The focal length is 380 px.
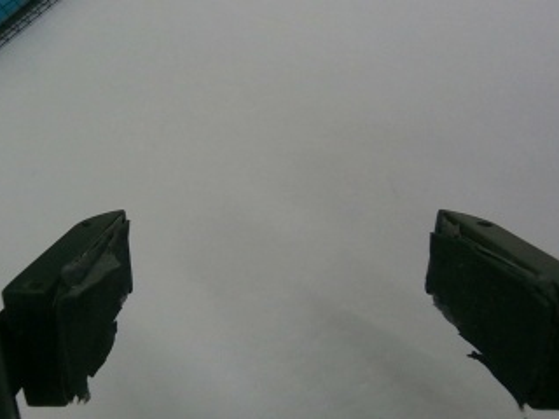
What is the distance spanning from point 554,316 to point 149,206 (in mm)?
178

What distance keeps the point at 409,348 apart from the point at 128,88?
0.235 m

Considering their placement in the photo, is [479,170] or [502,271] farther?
[479,170]

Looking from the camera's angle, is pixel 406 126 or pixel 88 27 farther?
pixel 88 27

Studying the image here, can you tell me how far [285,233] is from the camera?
0.179m

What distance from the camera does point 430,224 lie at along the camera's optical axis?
0.556 ft

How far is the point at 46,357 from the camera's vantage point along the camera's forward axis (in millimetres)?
62

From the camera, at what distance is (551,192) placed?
16.8 cm

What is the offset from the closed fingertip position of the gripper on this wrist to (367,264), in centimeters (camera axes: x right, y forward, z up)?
(3.8, 5.2, -1.7)

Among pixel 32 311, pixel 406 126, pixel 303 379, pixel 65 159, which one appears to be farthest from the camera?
pixel 65 159

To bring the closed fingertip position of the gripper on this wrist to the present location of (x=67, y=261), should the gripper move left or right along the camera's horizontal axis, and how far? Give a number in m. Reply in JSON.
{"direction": "left", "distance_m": 0.039}

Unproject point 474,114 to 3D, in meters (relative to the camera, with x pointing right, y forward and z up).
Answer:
(0.096, 0.196, 0.047)

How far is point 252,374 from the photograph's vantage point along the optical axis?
14.9 cm

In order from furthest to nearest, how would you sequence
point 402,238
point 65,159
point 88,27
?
point 88,27, point 65,159, point 402,238

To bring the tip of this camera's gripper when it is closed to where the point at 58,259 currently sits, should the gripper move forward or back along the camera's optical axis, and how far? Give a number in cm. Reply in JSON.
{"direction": "back", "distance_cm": 4.4}

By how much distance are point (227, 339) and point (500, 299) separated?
11.0 cm

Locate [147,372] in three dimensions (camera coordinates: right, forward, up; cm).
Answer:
(-5.6, 15.6, -6.9)

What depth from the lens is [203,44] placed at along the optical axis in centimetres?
26.8

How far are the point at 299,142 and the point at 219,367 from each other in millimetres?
119

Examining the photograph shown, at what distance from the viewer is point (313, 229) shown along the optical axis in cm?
17.7

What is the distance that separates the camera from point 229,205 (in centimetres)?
19.2

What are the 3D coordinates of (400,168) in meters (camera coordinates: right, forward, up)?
(0.057, 0.187, 0.020)

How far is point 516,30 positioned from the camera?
222mm

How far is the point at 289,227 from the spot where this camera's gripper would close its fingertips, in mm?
67

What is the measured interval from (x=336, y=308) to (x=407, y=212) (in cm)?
5.4

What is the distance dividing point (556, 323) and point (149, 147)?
0.684 feet
